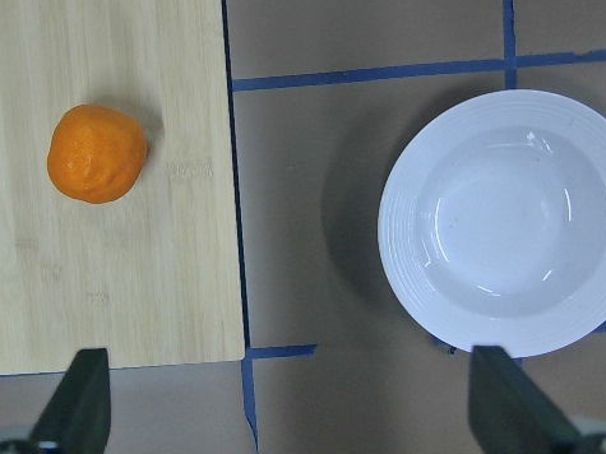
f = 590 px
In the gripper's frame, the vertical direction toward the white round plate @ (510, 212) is down.
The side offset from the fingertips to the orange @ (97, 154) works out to 115 millimeters to the left.
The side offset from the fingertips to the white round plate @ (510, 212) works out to 219 millimeters to the right.
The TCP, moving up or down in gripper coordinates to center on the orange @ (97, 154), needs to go 24 millimeters up.
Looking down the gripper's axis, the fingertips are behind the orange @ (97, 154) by 268 millimeters.
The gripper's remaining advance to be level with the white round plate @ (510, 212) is 349 millimeters.
